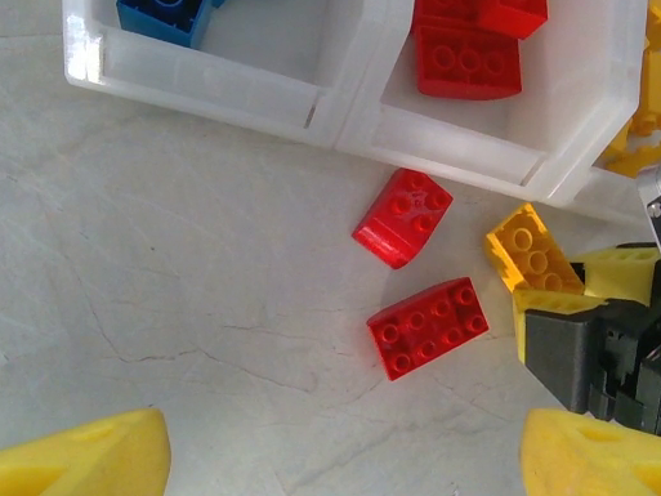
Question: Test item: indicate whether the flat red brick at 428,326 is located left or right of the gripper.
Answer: right

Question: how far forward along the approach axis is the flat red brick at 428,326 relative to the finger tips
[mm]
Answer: 150 mm

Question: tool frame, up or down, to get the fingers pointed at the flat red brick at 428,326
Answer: down

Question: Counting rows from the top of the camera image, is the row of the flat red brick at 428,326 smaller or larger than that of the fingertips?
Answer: smaller

